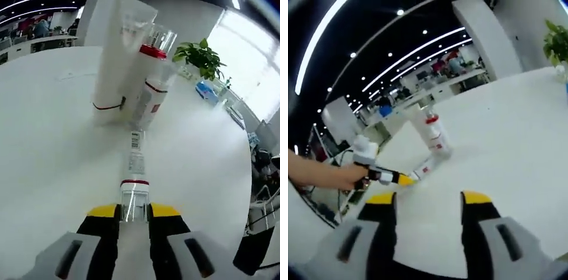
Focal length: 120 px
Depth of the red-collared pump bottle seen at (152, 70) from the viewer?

Approximately 0.141 m

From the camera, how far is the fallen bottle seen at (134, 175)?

Approximately 0.126 m

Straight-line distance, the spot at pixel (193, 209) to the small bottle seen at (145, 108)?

Approximately 0.161 m

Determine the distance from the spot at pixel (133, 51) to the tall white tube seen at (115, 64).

Approximately 0.028 m

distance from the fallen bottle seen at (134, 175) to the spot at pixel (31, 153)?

Approximately 0.135 m

